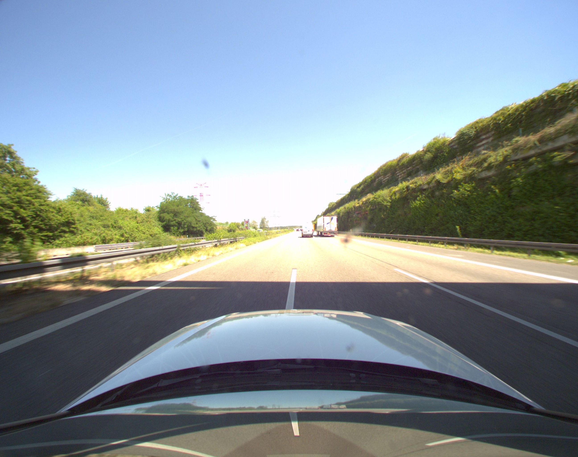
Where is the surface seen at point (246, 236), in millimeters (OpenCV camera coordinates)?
(-5763, 1147, 26884)

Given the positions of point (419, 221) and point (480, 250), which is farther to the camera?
point (419, 221)

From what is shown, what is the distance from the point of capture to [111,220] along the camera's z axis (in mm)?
35226

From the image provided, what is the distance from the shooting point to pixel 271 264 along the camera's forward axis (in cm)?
939

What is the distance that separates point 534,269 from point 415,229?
1899 cm

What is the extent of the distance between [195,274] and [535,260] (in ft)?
45.9

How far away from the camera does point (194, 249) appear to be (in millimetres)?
13914

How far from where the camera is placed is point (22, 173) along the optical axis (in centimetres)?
2604

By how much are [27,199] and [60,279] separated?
91.2 ft

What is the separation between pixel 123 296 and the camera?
16.6 ft

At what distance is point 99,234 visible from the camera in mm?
31248

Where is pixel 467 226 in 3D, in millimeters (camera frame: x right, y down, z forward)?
(14421, -30, 17892)

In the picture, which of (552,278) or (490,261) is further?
(490,261)

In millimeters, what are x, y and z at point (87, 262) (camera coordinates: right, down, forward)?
(-6490, 1108, 6819)

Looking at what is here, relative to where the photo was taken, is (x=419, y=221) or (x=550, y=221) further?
(x=419, y=221)

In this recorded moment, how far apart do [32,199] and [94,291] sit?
99.8 feet

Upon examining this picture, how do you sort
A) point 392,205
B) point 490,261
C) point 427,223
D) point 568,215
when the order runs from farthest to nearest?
point 392,205, point 427,223, point 568,215, point 490,261

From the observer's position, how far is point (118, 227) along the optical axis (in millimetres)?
36799

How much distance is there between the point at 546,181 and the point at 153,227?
51.2 metres

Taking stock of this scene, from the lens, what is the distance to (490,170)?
16.8m

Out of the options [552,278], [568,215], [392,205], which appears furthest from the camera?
[392,205]

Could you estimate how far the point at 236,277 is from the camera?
691 centimetres

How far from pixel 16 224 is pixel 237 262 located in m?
28.2
